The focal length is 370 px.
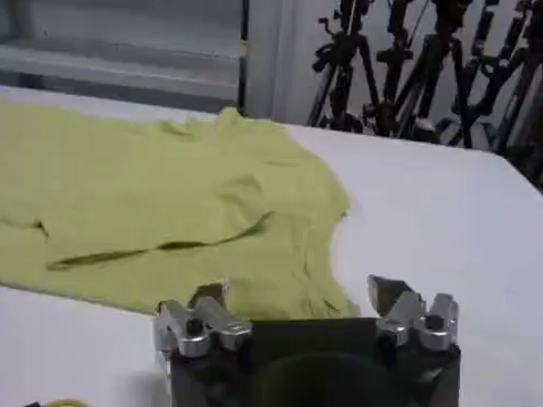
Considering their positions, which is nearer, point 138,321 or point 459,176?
point 138,321

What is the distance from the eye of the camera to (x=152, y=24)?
1.321 metres

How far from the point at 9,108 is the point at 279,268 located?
1.557ft

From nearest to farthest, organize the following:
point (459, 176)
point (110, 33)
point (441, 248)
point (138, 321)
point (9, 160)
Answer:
point (138, 321) < point (441, 248) < point (9, 160) < point (459, 176) < point (110, 33)

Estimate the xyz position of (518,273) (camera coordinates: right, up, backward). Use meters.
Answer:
(0.201, -0.057, -0.284)

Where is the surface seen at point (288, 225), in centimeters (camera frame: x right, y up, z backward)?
(1.5, -1.9, -32.0)

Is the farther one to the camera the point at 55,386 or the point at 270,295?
the point at 270,295

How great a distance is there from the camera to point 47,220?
29.9 cm

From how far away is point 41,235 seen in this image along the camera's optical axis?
0.284 m

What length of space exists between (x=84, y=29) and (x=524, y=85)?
147.0 cm

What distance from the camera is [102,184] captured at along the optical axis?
35.7 centimetres

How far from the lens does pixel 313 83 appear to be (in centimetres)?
142.6

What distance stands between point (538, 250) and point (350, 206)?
0.174m

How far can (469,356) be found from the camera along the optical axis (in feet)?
0.696

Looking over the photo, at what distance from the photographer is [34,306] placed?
0.227 metres

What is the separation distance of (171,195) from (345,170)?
20.0 cm

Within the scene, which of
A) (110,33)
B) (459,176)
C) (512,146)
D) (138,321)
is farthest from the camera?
(110,33)

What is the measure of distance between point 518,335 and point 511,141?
1.046 meters

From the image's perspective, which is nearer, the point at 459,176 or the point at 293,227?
the point at 293,227

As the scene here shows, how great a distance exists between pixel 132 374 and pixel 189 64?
3.741ft

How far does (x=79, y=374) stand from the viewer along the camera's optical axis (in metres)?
0.190

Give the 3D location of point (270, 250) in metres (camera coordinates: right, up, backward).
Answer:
(-0.001, -0.037, -0.289)

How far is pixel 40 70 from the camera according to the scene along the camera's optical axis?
107.3 centimetres
